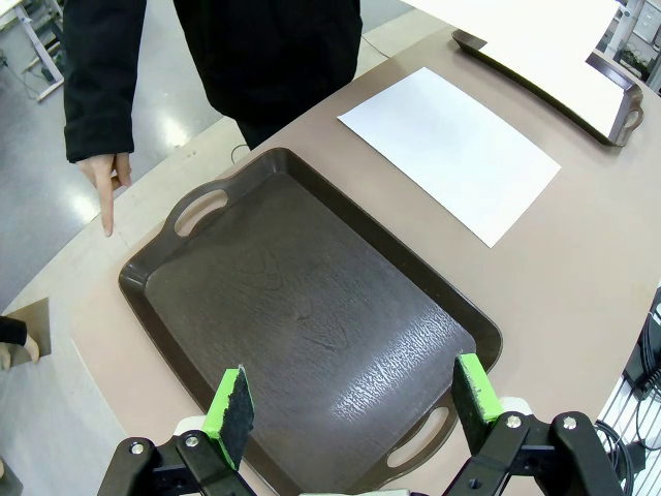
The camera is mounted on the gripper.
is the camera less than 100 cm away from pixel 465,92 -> yes
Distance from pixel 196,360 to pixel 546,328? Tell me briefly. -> About 40.2 cm apart.
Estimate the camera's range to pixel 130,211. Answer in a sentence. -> It's 154.8 cm away.
